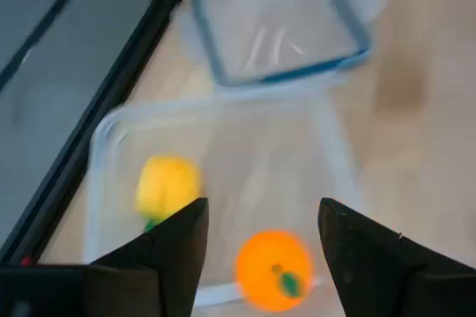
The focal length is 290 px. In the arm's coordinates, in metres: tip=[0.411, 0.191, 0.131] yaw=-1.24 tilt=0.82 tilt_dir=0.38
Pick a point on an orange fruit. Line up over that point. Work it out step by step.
Orange fruit: at (274, 268)
Spot straight below the gripper: (264, 248)
Offset right in the picture ≈ 0.005 m
Offset up in the picture ≈ -0.012 m
Picture right, in the arm's axes = (cos(yaw), sin(yaw)) = (cos(-1.24), sin(-1.24)) = (0.325, -0.946)
Picture up, in the arm's axes = (-sin(yaw), cos(yaw)) = (0.946, 0.325)
Move = offset right × picture right + offset up × picture up = 0.005 × (0.325, -0.946) + (-0.012) × (0.946, 0.325) = (-0.010, -0.009) m
New position = tip + move = (0.411, 0.191) + (-0.010, -0.009) = (0.401, 0.182) m
Length of the move = √((-0.010)² + (-0.009)²) = 0.013 m
Already lined up (within 0.02 m)? 0.013 < 0.02, so yes
